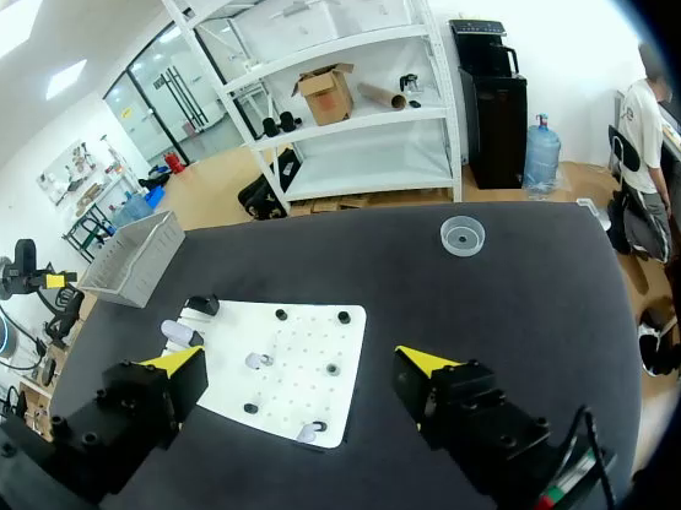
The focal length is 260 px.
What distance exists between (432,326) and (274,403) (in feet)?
0.612

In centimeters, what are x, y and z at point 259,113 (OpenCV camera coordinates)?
(-93.1, -174.1, 271.2)

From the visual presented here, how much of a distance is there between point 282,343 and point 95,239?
156.50 inches

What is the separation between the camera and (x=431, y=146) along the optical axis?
1.603 meters

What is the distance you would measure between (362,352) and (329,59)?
5.534 feet

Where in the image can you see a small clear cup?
(460, 233)

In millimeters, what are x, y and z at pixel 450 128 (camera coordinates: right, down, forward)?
(557, -616, 1083)

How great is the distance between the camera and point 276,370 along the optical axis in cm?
26.3

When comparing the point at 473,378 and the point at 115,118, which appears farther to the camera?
the point at 115,118

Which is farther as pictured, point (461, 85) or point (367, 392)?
point (461, 85)

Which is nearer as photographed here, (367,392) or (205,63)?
(367,392)

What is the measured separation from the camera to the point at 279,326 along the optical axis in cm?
30.2

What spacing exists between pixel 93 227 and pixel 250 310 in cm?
395.4

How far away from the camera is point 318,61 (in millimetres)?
1311

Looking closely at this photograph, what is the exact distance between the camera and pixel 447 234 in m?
0.330

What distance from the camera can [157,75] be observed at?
94.17 inches

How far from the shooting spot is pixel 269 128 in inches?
52.63

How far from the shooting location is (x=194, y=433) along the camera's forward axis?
0.742ft
